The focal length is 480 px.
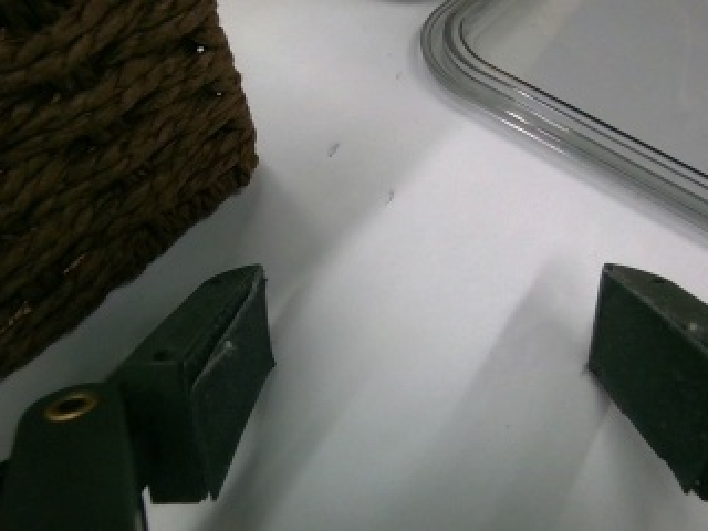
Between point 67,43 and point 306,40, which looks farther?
point 306,40

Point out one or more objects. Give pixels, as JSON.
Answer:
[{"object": "clear tray", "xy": [647, 144]}]

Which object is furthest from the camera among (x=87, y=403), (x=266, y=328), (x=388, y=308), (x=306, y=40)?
(x=306, y=40)

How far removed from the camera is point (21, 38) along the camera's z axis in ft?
0.232

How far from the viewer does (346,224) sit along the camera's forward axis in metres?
0.119

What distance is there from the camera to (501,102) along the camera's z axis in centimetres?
13.6

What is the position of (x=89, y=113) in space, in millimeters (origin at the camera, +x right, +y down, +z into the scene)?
(-45, -26, 84)

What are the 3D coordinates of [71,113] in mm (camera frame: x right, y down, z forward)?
(-47, -25, 82)

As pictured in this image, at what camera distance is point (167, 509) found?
3.15 inches

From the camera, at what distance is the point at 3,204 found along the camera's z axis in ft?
0.268

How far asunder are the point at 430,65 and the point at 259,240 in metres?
0.076

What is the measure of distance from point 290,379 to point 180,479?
0.038 meters

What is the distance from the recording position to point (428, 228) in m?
0.117

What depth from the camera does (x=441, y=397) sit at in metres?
0.097

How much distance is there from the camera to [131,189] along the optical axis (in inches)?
3.86

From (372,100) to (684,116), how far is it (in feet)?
0.298

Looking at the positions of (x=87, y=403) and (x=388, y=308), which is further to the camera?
(x=388, y=308)

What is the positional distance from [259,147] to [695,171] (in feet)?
0.385
